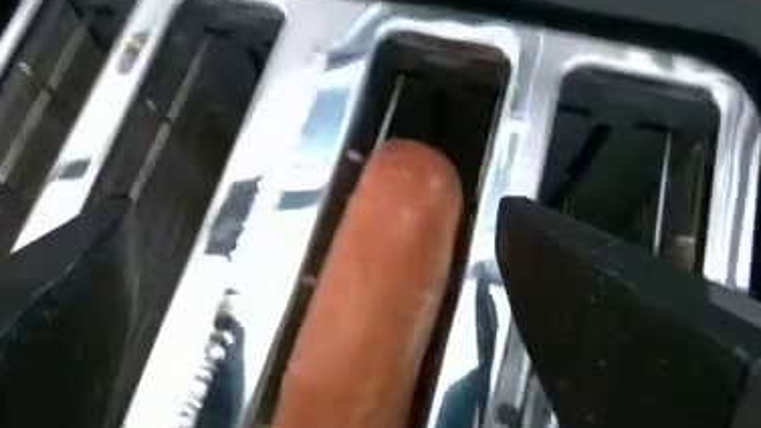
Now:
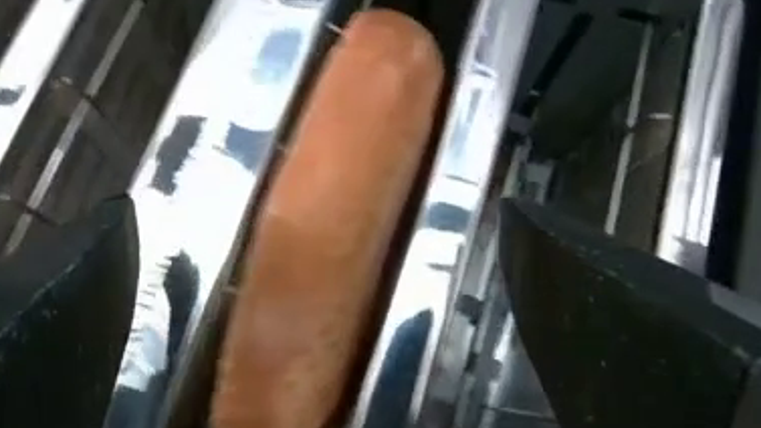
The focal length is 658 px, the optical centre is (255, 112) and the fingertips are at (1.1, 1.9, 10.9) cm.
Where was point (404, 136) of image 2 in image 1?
[434, 244]
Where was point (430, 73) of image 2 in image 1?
[450, 201]
